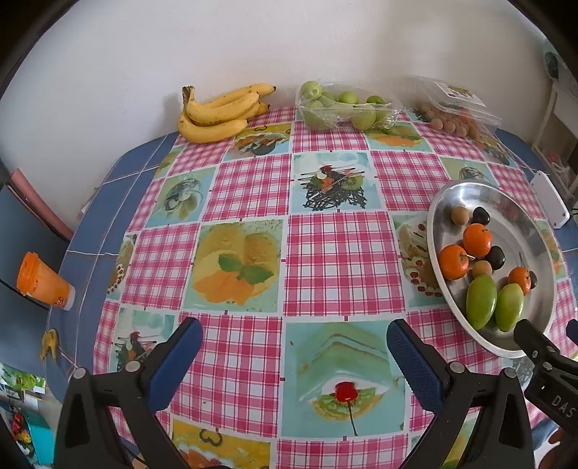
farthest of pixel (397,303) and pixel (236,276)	pixel (236,276)
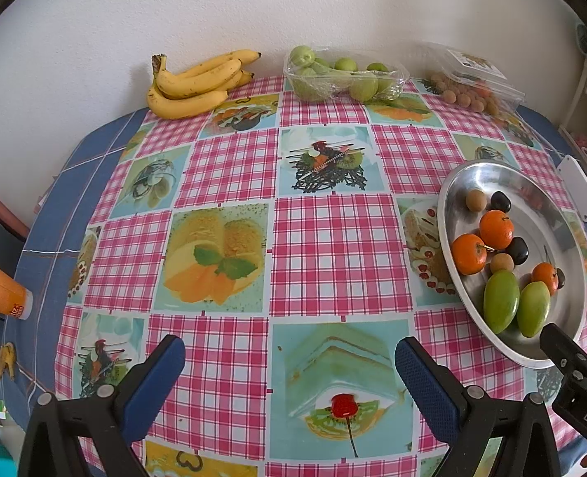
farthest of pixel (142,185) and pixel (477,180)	pixel (142,185)
